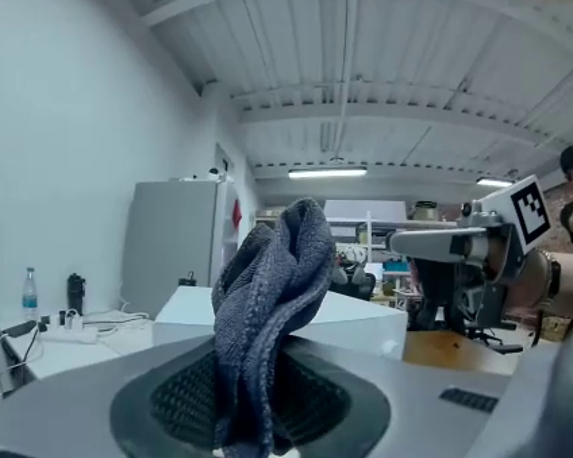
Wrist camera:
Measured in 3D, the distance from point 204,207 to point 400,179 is 3.9m.
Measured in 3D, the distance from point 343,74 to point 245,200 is 2.2m.
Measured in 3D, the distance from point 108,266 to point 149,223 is 0.3m.
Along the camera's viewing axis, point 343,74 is 1.8m out.
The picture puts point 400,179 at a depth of 3.7m.
